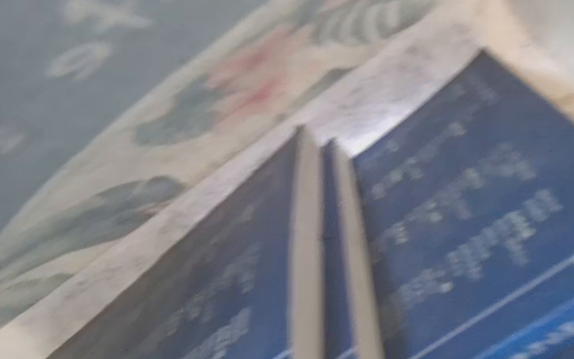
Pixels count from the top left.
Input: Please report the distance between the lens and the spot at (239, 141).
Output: 18.4 cm
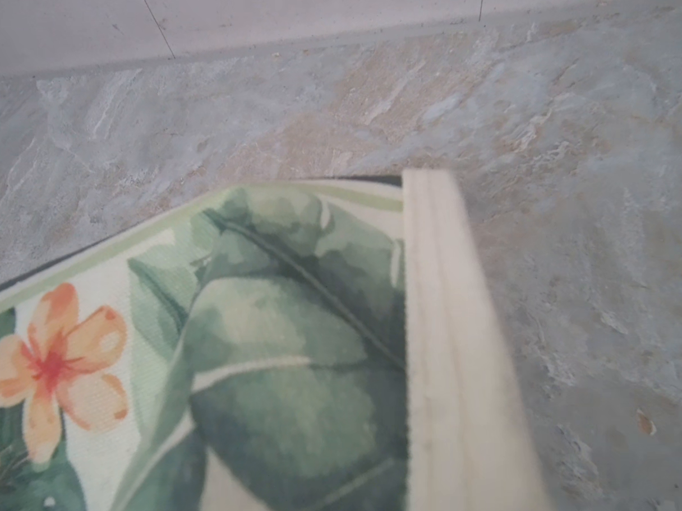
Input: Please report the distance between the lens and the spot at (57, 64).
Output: 45.1 cm
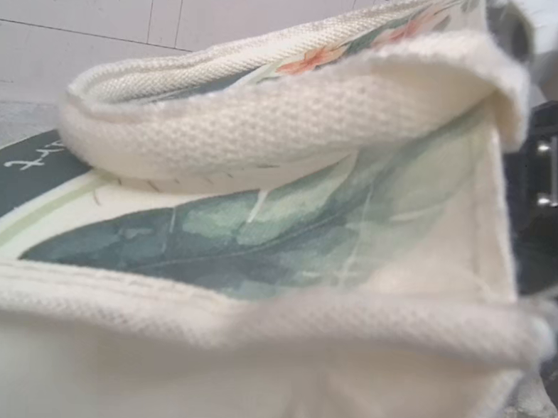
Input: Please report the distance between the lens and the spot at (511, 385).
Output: 7.3 cm
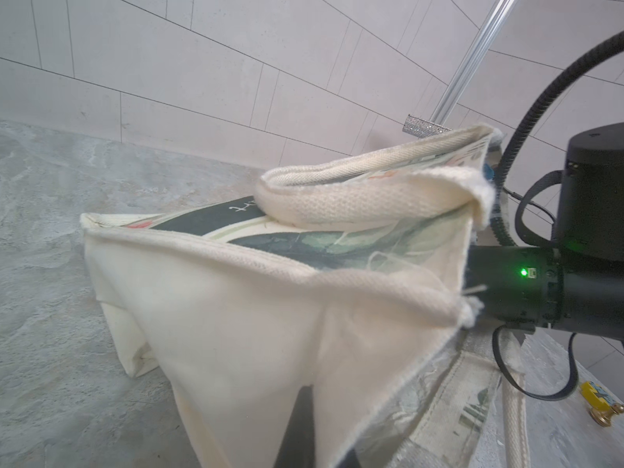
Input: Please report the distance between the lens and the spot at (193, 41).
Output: 47.9 cm
